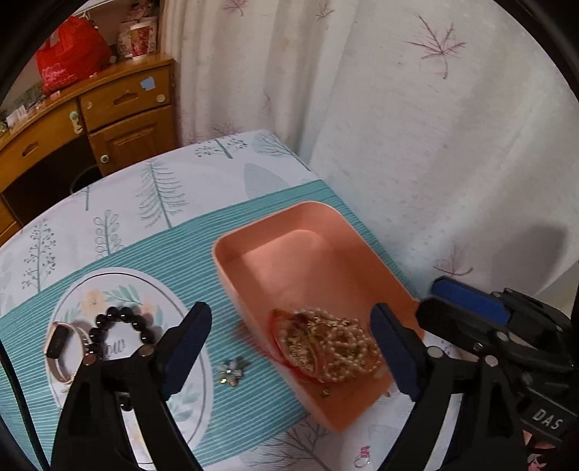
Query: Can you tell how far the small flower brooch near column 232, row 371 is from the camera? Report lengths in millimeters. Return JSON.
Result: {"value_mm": 160}
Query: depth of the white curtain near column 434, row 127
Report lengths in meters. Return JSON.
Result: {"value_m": 0.147}
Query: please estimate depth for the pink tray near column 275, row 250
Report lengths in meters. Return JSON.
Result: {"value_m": 0.230}
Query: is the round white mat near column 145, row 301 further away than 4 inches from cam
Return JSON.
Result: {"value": true}
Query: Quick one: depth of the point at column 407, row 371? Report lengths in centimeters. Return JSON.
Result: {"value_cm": 6.5}
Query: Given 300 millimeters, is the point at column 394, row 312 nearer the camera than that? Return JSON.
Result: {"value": true}
